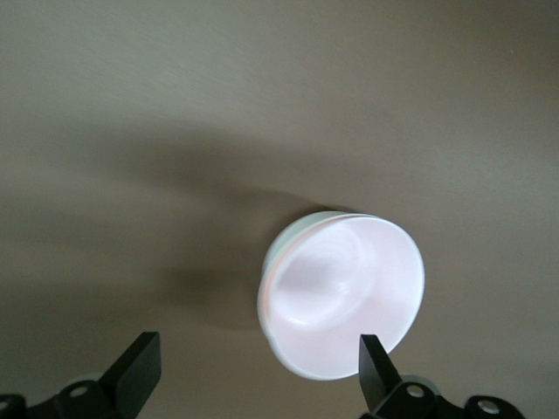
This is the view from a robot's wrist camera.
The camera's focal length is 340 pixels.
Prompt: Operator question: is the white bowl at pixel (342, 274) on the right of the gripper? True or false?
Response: true

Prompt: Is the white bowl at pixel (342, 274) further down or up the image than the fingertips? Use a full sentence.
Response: In the image, the white bowl at pixel (342, 274) appears further up.

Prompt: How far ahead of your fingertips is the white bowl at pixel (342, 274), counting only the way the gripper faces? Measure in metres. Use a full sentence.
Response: The approach-axis offset between the TCP and the white bowl at pixel (342, 274) is 0.123 metres.

